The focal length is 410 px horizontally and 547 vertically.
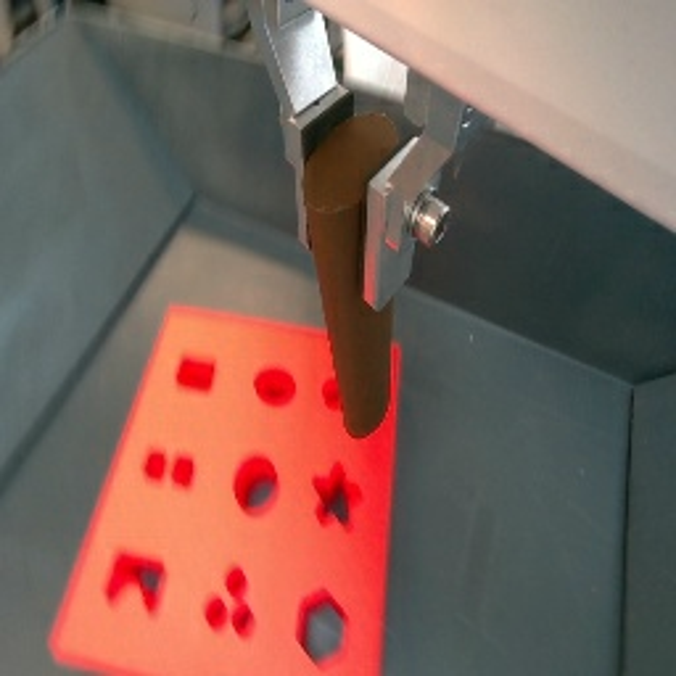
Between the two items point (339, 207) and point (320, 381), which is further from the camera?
point (320, 381)

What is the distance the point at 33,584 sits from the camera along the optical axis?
34.9 centimetres

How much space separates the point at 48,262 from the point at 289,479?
0.315 meters

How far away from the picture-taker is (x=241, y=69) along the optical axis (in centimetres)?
43.3

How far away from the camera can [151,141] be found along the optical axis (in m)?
0.512

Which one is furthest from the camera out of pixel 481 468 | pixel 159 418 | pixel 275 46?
pixel 481 468

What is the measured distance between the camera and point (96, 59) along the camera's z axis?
47.8 cm

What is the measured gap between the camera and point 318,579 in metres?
0.300

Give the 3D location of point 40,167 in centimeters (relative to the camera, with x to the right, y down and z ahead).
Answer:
(-30.9, -13.6, 43.5)

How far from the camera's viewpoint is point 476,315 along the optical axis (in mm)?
450

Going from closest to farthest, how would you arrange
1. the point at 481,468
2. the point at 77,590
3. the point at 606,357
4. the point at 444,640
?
the point at 77,590 → the point at 444,640 → the point at 481,468 → the point at 606,357

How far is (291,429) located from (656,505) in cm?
30.5

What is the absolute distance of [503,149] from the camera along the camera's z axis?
35.9 cm

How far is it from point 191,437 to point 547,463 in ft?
1.060

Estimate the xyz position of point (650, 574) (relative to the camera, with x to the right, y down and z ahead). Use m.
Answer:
(0.249, 0.138, 0.318)

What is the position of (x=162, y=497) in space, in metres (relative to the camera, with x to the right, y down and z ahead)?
(-0.135, 0.096, 0.328)

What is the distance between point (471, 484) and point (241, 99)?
37.9 cm

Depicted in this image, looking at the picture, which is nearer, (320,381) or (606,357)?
(320,381)

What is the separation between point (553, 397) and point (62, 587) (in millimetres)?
470

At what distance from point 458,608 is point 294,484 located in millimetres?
153

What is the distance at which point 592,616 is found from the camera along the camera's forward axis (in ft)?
1.074

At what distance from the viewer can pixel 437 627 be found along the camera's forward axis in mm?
328

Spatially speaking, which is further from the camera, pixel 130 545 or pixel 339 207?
pixel 130 545
